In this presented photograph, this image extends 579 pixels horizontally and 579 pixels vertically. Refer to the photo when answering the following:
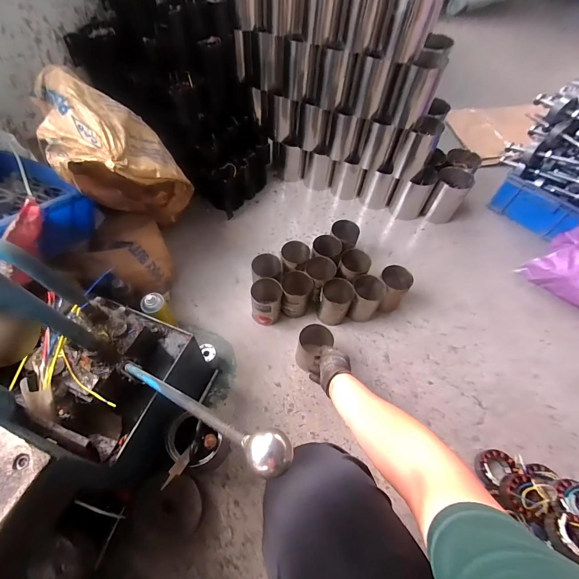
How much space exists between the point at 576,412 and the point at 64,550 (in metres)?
1.267

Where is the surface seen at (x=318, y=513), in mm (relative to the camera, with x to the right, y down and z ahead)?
(29, 238, 322)

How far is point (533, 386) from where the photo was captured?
920 mm

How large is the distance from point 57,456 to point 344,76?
117.8cm

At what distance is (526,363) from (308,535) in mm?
903

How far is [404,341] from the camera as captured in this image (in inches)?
38.56

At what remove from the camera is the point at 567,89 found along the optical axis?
1165 millimetres

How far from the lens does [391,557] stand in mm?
324

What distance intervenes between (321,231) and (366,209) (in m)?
0.242

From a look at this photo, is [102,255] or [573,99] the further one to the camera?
[573,99]

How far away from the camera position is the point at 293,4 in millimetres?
962

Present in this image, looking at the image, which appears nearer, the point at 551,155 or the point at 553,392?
the point at 553,392

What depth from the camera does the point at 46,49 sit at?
908mm

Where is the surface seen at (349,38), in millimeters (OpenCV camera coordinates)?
(160, -704, 959)

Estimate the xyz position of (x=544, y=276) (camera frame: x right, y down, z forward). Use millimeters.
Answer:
(811, -35, 1101)

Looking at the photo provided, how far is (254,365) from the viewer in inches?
35.46

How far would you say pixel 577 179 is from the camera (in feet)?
3.690

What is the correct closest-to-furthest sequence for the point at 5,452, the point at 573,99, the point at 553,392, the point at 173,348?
the point at 5,452
the point at 173,348
the point at 553,392
the point at 573,99

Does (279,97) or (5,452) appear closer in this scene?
(5,452)

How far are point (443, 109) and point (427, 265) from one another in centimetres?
48.0

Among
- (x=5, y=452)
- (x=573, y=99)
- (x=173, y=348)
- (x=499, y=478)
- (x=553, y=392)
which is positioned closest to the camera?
(x=5, y=452)

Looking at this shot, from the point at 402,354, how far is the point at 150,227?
2.886 feet

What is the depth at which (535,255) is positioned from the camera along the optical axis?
4.056 ft
